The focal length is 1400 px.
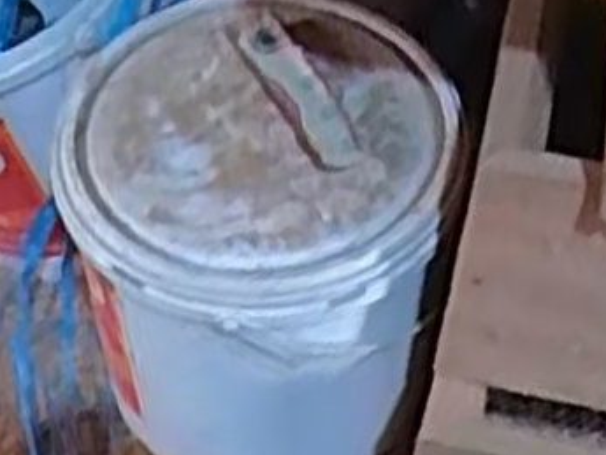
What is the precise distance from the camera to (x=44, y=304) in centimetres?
75.8

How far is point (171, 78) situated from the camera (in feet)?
1.982

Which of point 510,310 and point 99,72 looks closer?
point 510,310

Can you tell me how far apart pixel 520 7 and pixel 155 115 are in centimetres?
16.0

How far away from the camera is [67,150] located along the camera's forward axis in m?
0.593

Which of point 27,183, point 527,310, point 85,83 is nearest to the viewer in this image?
point 527,310

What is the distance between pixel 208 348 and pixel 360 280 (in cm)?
7.6

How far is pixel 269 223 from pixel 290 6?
4.69 inches

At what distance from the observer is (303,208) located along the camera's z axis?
561mm

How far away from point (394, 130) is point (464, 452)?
13.7 cm

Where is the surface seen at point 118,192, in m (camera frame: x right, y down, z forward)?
(-0.076, -0.014, 0.576)

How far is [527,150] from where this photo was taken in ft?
1.649

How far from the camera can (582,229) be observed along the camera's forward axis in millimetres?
511

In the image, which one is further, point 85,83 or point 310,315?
point 85,83

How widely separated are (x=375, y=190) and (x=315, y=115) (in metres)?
0.042

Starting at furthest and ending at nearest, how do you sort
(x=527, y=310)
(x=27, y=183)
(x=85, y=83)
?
(x=27, y=183) → (x=85, y=83) → (x=527, y=310)

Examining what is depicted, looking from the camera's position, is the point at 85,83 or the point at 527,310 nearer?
the point at 527,310

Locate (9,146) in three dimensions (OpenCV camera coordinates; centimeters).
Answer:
(-14.4, -4.0, 68.1)

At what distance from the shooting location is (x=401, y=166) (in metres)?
0.577

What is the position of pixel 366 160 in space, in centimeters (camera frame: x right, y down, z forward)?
(2.6, -2.7, 57.5)

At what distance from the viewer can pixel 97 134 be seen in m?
0.595

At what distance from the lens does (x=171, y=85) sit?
60.3 centimetres

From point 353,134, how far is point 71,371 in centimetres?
23.9
